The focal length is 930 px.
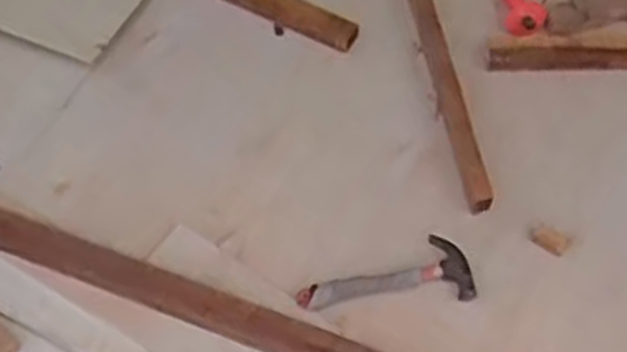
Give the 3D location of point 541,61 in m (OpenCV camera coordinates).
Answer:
(0.456, -0.228, 1.816)

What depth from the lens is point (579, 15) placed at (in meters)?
1.845

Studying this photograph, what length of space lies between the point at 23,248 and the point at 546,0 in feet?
3.597

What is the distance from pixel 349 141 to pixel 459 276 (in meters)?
0.329

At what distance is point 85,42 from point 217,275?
599 millimetres

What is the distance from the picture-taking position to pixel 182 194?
65.71 inches

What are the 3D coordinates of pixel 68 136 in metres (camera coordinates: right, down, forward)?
(-0.435, -0.071, 1.737)

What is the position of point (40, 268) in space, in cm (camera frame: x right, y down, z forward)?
(-44.2, 15.2, 158.4)

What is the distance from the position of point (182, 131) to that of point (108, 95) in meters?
0.160

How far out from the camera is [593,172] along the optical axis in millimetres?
1723

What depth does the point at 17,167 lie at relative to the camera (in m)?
1.721

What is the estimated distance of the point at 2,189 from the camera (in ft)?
5.574

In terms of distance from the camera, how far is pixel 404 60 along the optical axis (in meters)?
1.804

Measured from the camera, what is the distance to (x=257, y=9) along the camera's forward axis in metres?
1.866

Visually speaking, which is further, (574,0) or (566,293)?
(574,0)

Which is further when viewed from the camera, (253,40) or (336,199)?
(253,40)

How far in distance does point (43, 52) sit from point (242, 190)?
1.566ft

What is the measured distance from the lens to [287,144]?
171.4 centimetres

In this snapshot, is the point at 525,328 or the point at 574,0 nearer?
the point at 525,328

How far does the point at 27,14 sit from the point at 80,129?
34.8 cm

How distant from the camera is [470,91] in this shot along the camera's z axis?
1757 millimetres
